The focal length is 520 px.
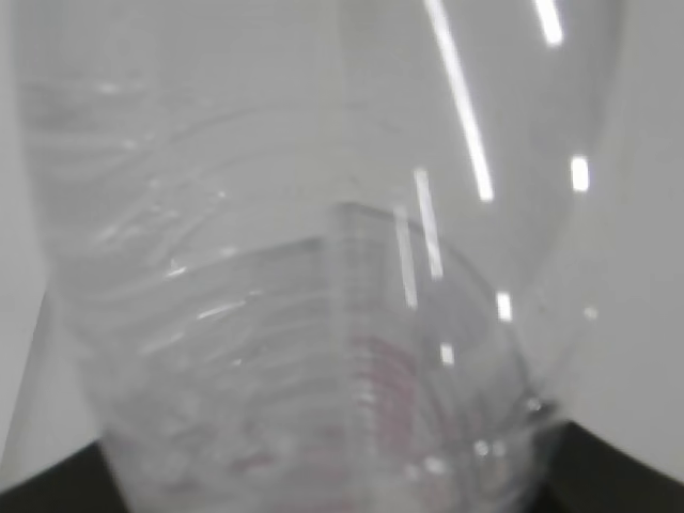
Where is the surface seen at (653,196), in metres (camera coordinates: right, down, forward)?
(0.234, -0.031, 0.401)

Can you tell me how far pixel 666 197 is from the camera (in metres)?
0.40

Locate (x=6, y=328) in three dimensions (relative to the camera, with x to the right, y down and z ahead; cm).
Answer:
(-27.1, 7.3, 42.4)

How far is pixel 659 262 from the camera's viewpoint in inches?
15.17

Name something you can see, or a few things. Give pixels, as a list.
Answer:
- bottle (322, 267)

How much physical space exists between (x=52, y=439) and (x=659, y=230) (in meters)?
0.49

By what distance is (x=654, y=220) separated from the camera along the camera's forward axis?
39.5 cm

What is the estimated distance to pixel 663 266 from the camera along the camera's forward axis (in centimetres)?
38.4

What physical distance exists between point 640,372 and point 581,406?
48 millimetres

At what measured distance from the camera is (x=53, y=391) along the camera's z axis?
1.446 ft

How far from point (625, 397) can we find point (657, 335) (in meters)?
0.05

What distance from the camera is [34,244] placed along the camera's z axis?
470mm

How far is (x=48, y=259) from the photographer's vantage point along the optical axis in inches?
18.05

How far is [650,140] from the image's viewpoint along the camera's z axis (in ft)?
1.36

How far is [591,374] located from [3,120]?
503mm
